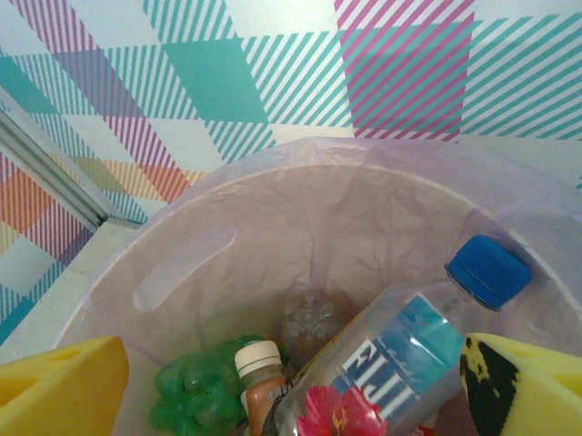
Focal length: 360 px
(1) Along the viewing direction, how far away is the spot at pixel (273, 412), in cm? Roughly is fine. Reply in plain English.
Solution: The spot at pixel (273, 412) appears at a camera distance of 22 centimeters.
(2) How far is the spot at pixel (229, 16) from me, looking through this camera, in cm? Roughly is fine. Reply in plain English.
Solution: The depth of the spot at pixel (229, 16) is 28 centimeters.
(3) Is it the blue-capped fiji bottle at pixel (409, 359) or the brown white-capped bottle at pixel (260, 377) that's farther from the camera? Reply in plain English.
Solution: Checking the blue-capped fiji bottle at pixel (409, 359) against the brown white-capped bottle at pixel (260, 377), the farther from the camera turns out to be the brown white-capped bottle.
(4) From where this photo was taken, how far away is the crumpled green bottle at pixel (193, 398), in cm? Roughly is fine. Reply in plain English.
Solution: Measured from the camera, the crumpled green bottle at pixel (193, 398) is 24 centimeters away.
